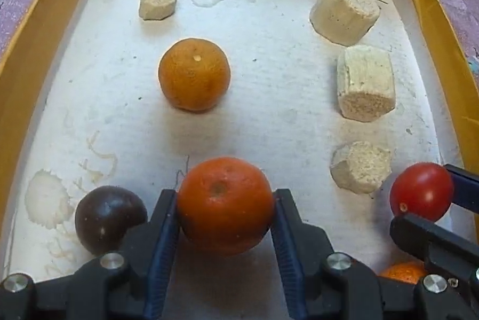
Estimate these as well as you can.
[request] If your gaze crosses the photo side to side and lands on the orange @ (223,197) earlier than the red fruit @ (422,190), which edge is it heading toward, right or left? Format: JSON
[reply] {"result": "right"}
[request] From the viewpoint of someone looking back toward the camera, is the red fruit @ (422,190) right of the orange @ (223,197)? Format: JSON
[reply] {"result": "no"}
